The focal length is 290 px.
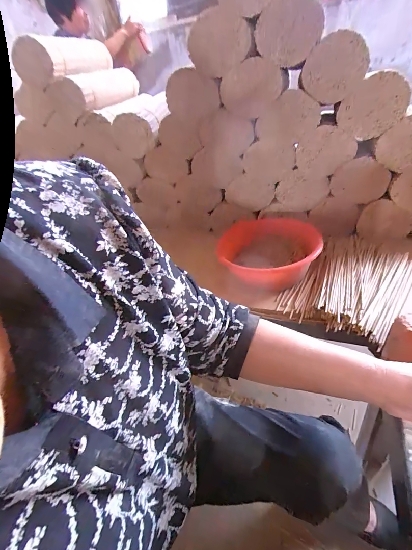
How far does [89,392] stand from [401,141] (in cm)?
80.6

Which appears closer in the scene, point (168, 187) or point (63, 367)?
point (63, 367)

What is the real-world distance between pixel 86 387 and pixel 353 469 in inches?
14.07

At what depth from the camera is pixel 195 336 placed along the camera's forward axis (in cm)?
36.4

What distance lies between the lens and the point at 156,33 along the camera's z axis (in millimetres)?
2119

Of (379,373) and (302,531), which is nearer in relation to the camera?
(379,373)

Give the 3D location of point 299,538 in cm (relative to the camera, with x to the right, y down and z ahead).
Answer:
(22.0, 61.7, 66.2)

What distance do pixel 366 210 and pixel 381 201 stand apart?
4.2cm

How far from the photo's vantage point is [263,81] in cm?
66.4

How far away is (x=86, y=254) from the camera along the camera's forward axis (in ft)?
0.79

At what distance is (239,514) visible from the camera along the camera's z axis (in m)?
0.73

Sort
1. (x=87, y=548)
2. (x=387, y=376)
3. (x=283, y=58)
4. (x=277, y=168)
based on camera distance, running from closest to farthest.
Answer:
(x=87, y=548), (x=387, y=376), (x=283, y=58), (x=277, y=168)

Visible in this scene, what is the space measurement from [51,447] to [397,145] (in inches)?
33.19

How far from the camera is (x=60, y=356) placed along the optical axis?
0.596ft

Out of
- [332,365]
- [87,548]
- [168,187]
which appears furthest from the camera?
[168,187]

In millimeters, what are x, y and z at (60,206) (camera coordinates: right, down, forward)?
(-115, -55, 230)

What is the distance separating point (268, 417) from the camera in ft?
1.43

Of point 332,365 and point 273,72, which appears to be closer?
point 332,365

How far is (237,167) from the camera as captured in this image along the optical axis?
0.84m

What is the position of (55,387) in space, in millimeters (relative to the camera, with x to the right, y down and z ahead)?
(-93, 70, 180)

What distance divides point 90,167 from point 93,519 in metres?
0.30

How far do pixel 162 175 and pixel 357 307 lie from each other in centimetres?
70.1

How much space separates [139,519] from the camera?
28.7 centimetres
